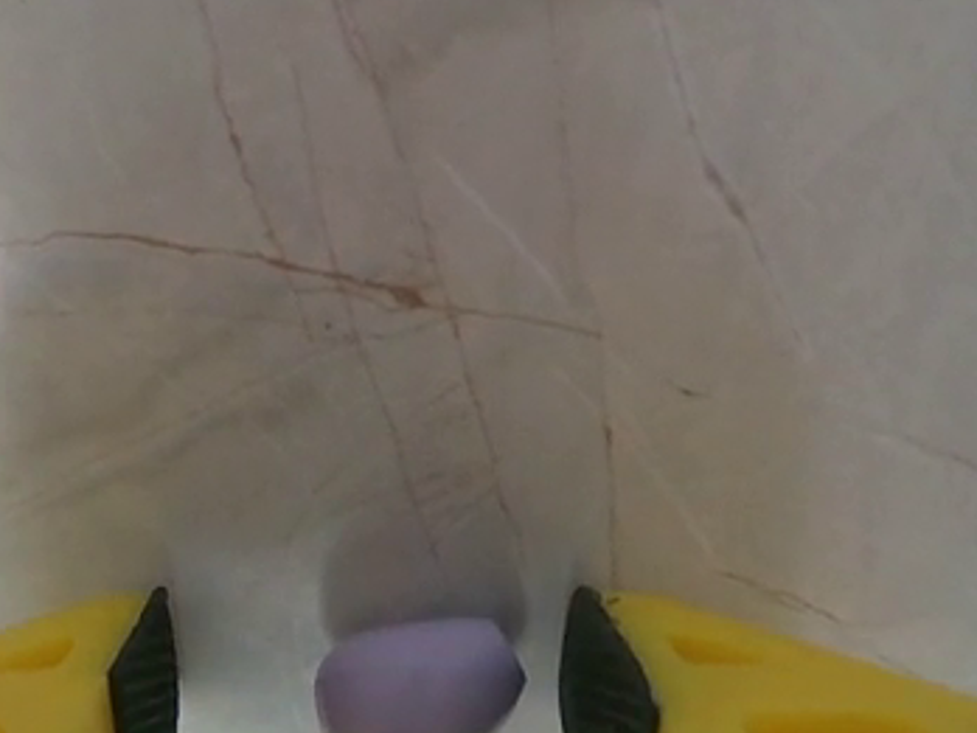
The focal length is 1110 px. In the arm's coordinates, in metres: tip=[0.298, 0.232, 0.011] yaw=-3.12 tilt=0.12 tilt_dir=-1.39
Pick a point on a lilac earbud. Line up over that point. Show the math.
Lilac earbud: pixel (411, 695)
Where the gripper would land: (369, 650)
Gap right in the picture ≈ 0.003 m
Gap up in the picture ≈ 0.001 m
Picture right, in the arm's axes = (cos(yaw), sin(yaw)) = (cos(-3.12), sin(-3.12)) = (-1.000, -0.022)
Picture up, in the arm's axes = (-sin(yaw), cos(yaw)) = (0.022, -1.000)
Move = gap right × picture right + gap up × picture up = 0.003 × (-1.000, -0.022) + 0.001 × (0.022, -1.000) = (-0.003, -0.001) m
New position = tip + move = (0.298, 0.232) + (-0.003, -0.001) = (0.295, 0.231) m
Distance to move = √((-0.003)² + (-0.001)²) = 0.003 m
Already lined up (within 0.02 m)? 0.003 < 0.02, so yes
